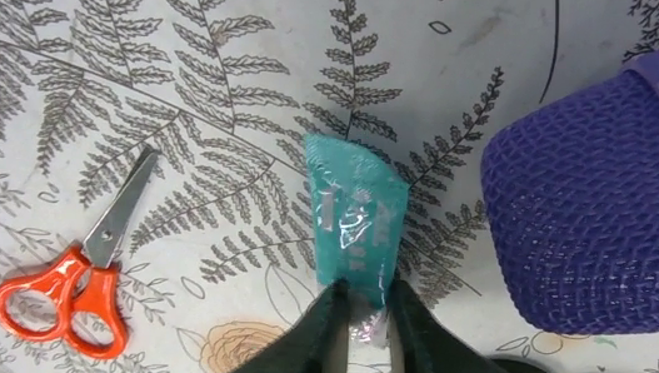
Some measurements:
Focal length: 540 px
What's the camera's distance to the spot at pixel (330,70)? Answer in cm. 11.8 cm
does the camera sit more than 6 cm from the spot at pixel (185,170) yes
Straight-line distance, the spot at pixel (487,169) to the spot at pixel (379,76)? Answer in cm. 3.5 cm
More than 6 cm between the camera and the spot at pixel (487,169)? yes
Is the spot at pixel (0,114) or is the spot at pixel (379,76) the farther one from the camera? the spot at pixel (0,114)
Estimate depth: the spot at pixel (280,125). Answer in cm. 12.8 cm
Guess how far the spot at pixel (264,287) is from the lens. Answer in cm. 15.7 cm
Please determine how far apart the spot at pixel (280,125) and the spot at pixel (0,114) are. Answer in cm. 7.1 cm
